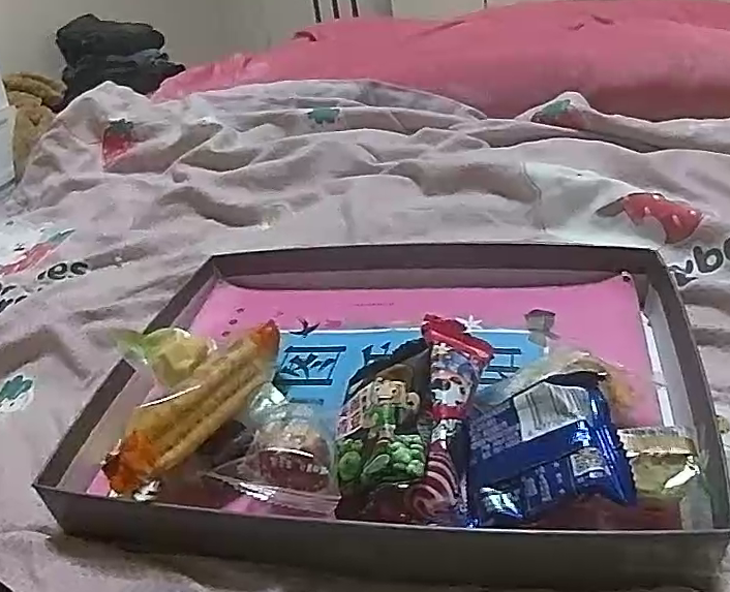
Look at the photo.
Need depth of point (333, 537) from the camera. Answer in inches. No need to be exact. -> Estimated at 9 inches.
What's the distance to point (127, 196) from the camera position in inches? No need to be exact. -> 25 inches.
what is distance between point (128, 53) and point (496, 199)
Answer in inches. No need to be exact. -> 80 inches or so.
Say the depth of point (496, 199). Answer in inches. No need to be exact. -> I'd say 20 inches.
How far does point (433, 383) lie from the point of view of this shot in inches? No need to be exact. -> 11 inches.
Point (128, 53) is how far from the camera in inches? No need to be exact. -> It's about 83 inches away.
Which of point (41, 45) and point (285, 161) is at the front, depth-wise? -> Point (285, 161) is nearer the lens.
Checking: how far is point (285, 161) from point (127, 196) in inches? No need to be exact. -> The distance is about 7 inches.
